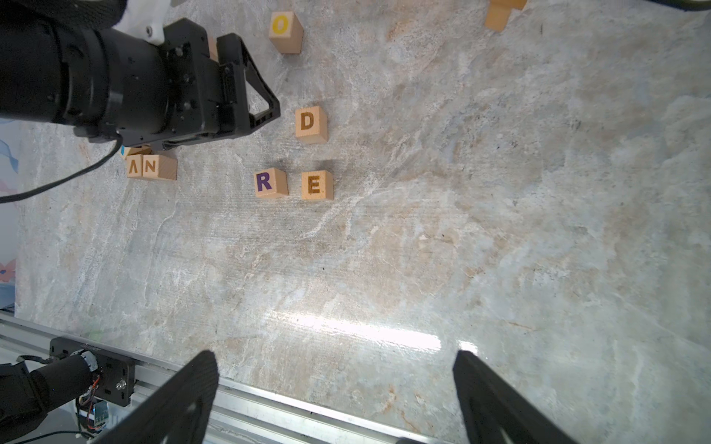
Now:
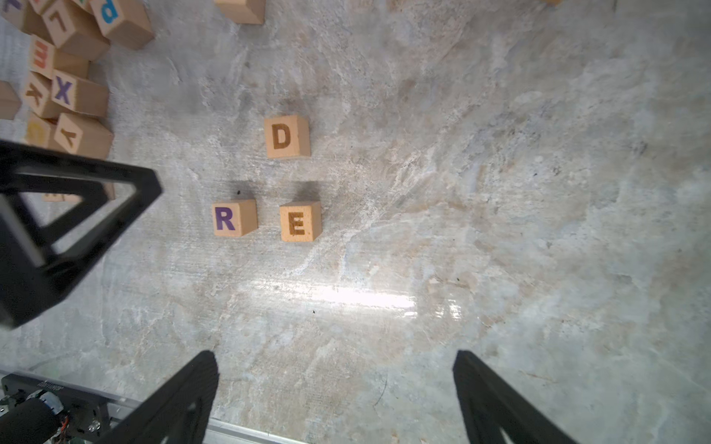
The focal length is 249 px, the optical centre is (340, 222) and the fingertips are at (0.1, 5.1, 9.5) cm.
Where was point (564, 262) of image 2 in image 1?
[529, 217]
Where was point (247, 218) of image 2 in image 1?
[279, 182]
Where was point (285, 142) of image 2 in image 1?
[310, 125]
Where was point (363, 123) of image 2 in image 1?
[367, 115]
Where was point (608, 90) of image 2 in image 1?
[545, 85]
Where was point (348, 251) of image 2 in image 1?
[353, 215]
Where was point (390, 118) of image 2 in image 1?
[387, 111]
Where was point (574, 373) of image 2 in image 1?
[551, 320]
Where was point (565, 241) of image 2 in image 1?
[527, 199]
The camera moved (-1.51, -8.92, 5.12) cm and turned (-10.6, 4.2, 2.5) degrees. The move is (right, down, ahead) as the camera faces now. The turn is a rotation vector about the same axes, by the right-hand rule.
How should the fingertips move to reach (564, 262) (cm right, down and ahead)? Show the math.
Match in image 1: (529, 217)
Lens distortion: small
Without the rotation = (529, 217) rotated by (10.6, -4.2, -2.5) degrees = (504, 164)
Shift in y = 164 − 262 = -98 px
Pixels from centre = 164 − 222 = -58 px
Depth = (focal length × move down − pixels from centre × move ahead) ÷ shift = (249 × (-8.92) − (-58) × 5.12) ÷ (-98) = (-2221.08 − (-296.96)) ÷ (-98) = -1924.12 ÷ (-98) = 19.6 cm
Right of the camera ≈ 17.7 cm
Down from the camera ≈ 3.0 cm
Offset = (right, down, depth) − fingertips = (17.7, 3.0, 19.6) − (0.1, 5.1, 9.5) = (17.6, -2.1, 10.1) cm
If I closed now, would that point be between the fingertips? no
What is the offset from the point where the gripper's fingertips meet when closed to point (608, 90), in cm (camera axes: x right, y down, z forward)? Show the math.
Match in image 1: (545, 85)
Lens distortion: small
Without the rotation = (545, 85) rotated by (10.6, -4.2, -2.5) degrees = (533, 19)
Shift in x = 533 − 608 = -75 px
Pixels from centre = 533 − 340 = 193 px
Depth = (focal length × move right − pixels from centre × move ahead) ÷ shift = (249 × (-1.51) − 193 × 5.12) ÷ (-75) = (-375.99 − 988.16) ÷ (-75) = -1364.15 ÷ (-75) = 18.2 cm
Right of the camera ≈ 19.7 cm
Down from the camera ≈ -8.9 cm
Offset = (right, down, depth) − fingertips = (19.7, -8.9, 18.2) − (0.1, 5.1, 9.5) = (19.6, -14.0, 8.7) cm
If I closed now, would that point be between the fingertips? no
